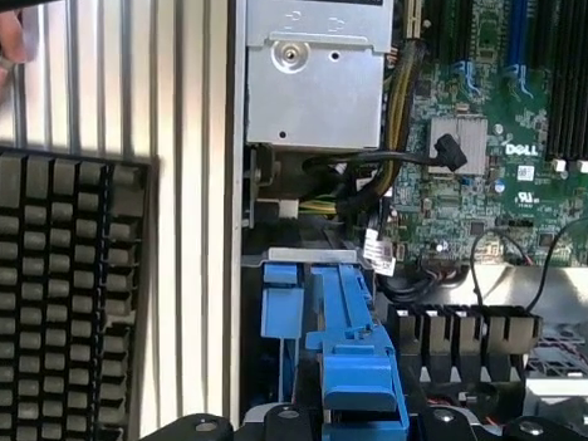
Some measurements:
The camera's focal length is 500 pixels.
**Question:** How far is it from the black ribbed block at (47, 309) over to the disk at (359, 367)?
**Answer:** approx. 32.7 centimeters

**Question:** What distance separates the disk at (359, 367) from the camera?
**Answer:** approx. 11.9 centimeters

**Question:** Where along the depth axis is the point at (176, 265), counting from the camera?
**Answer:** approx. 40.5 centimeters

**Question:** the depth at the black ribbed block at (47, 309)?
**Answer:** approx. 37.5 centimeters

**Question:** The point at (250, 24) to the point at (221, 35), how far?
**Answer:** approx. 17.6 centimeters

